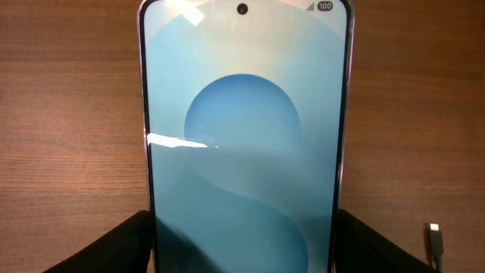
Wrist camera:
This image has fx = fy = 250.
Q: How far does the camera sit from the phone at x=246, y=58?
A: About 8.1 cm.
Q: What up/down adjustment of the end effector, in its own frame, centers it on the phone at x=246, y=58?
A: 6.0 cm up.
